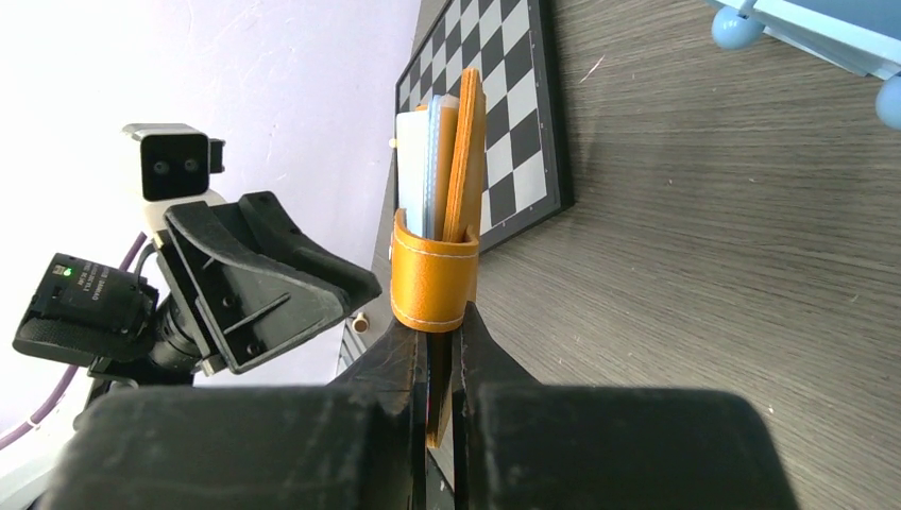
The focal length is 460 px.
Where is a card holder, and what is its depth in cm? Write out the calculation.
Position in the image: (432, 265)
Endpoints: (392, 269), (476, 276)
Size in pixels = √((476 − 392)² + (276 − 269)²) = 84 px
Real size ≈ 2.1 cm
Distance = focal length × real size ÷ size in pixels = 460 × 2.1 ÷ 84 = 11.5 cm
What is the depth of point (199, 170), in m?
0.291
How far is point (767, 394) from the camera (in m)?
0.195
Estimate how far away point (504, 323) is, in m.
0.378
